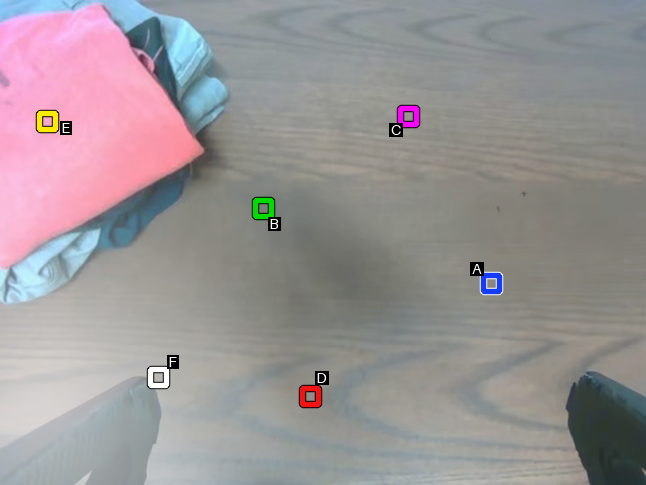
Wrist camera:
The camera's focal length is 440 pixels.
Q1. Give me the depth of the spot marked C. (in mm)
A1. 499

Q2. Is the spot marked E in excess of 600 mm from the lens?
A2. No

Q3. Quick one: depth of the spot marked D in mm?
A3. 359

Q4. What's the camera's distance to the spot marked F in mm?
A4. 364

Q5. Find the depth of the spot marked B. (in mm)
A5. 439

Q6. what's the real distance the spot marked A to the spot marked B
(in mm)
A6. 235

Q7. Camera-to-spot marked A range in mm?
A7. 408

